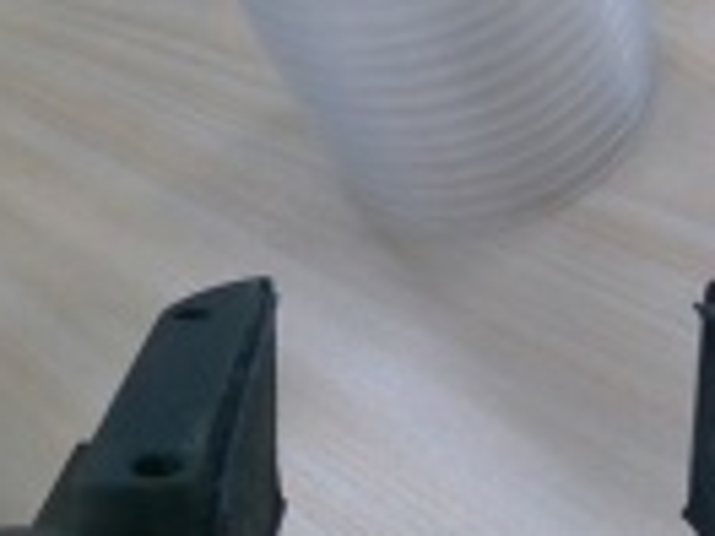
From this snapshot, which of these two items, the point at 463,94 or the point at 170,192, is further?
the point at 170,192

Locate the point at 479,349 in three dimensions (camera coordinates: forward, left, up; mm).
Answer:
(209, -22, -15)

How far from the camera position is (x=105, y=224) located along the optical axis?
0.870ft

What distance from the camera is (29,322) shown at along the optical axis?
255 millimetres

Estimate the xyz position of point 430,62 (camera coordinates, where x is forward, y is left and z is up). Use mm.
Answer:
(195, -12, 34)

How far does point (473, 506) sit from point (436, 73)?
0.072 meters

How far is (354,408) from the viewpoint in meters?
0.211

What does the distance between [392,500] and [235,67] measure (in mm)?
128

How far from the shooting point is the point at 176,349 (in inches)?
3.63

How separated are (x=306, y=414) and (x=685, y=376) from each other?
0.221ft

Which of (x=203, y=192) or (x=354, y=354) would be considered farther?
(x=203, y=192)

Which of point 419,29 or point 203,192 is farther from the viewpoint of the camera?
point 203,192

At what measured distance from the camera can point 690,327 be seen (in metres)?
0.196

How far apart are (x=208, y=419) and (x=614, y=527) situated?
0.115 meters

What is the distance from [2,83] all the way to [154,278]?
9.7 centimetres

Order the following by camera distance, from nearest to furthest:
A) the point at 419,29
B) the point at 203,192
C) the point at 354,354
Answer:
the point at 419,29
the point at 354,354
the point at 203,192

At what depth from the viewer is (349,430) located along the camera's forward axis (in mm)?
208

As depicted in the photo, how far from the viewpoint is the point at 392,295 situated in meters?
0.224

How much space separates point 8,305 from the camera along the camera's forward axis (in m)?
0.260

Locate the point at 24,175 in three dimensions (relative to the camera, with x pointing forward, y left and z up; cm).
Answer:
(28.7, 8.0, 2.2)

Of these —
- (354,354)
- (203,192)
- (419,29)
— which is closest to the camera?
(419,29)

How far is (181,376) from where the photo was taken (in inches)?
3.43

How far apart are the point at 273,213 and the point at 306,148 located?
18 mm
